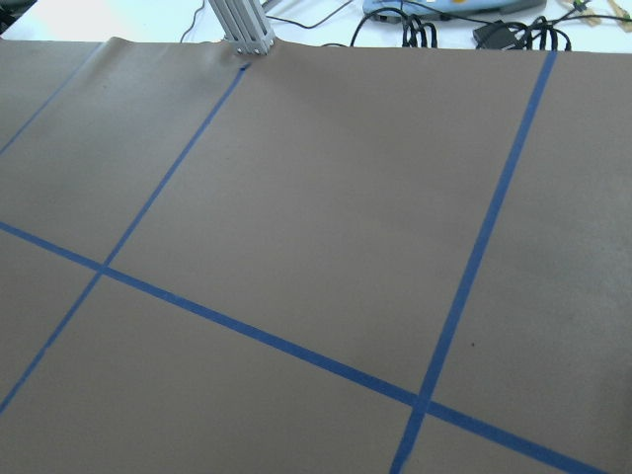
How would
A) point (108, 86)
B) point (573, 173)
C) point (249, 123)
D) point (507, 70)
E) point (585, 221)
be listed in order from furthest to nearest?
point (108, 86) > point (249, 123) > point (507, 70) > point (573, 173) > point (585, 221)

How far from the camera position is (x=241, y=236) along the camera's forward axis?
19.55 inches

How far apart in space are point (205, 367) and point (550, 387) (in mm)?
286

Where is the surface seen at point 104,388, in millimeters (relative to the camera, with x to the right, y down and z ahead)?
(-208, 150, 445)

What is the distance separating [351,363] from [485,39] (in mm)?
529

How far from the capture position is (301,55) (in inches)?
25.26

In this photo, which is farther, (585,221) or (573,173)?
(573,173)

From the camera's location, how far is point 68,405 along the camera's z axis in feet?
1.47

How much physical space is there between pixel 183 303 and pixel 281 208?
14.4cm

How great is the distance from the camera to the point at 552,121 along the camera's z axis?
446mm

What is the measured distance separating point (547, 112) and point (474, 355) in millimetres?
261

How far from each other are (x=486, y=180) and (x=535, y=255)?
91 millimetres

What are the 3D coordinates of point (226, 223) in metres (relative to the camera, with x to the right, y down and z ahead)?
(-0.102, -0.013, 0.514)

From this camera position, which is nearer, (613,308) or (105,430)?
(613,308)

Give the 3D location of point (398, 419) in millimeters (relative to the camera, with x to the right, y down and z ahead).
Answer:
(61, 139, 344)

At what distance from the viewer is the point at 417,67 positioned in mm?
551

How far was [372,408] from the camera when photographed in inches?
13.96

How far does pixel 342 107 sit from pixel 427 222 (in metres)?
0.21

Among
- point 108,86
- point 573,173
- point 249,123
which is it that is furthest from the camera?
point 108,86

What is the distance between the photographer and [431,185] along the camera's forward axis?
0.45 m

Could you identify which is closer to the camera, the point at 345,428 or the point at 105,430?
the point at 345,428

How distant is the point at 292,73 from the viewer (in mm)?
626

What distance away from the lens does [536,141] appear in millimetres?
439
